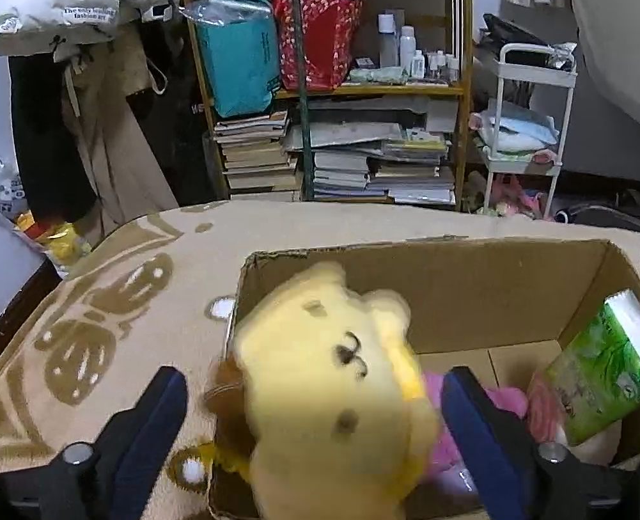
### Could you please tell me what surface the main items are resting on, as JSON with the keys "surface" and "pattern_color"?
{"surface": "blanket", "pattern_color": "brown"}

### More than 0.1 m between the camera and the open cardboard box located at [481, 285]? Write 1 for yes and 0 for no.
1

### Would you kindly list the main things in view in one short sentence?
There is a yellow plush toy, a cardboard box, a green pack, a patterned blanket, a shelf with books, bags and bottles, a white cart, and some hanging clothes.

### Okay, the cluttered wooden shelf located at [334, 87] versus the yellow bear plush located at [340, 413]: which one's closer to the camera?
The yellow bear plush

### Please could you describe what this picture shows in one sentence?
A gripper's two jaws are positioned around a yellow plush toy at an open cardboard box on a beige blanket, with a cluttered room behind.

